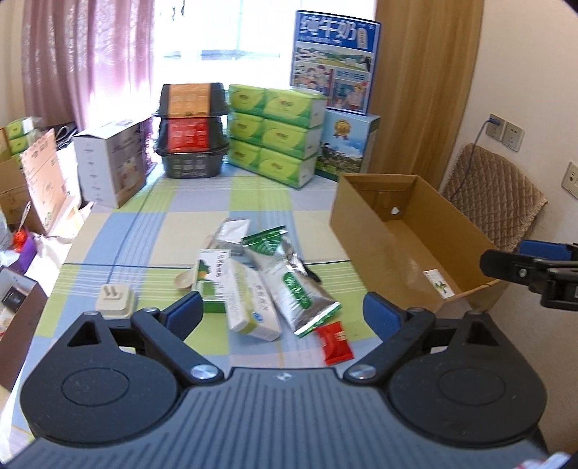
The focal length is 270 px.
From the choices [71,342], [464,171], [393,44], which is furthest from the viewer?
[464,171]

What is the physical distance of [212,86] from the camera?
57.6cm

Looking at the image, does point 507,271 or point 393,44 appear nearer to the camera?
point 507,271

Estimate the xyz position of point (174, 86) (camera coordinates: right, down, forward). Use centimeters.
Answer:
(-26.5, -34.7, 55.2)

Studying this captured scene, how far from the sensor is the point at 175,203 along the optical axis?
601 mm

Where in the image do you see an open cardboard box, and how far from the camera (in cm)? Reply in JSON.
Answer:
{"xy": [361, 231], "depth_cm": 45.7}

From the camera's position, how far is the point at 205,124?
61.6 centimetres

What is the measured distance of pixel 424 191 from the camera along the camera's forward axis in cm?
55.1

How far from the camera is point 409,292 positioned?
0.336m

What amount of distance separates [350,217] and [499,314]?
2.607 ft

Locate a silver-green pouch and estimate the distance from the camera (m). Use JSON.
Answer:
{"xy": [297, 290], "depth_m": 0.393}

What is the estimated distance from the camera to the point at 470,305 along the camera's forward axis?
0.313 m

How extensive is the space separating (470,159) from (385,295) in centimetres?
75.5

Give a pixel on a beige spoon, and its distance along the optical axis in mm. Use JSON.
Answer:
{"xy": [183, 279], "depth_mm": 421}

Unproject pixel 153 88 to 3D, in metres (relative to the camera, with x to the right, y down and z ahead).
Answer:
(-0.726, -0.789, 1.231)

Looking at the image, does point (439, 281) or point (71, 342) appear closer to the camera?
point (71, 342)

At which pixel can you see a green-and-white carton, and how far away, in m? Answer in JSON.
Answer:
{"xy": [211, 279], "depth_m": 0.401}

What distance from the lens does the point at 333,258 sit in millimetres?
514

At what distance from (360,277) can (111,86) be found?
1618 millimetres

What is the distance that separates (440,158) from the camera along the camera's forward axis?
3.161 ft

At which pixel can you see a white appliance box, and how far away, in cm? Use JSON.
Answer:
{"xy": [111, 162], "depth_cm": 49.3}

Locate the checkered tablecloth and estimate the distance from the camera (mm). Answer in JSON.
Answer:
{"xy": [151, 231], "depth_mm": 516}

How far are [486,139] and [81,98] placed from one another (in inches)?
79.05
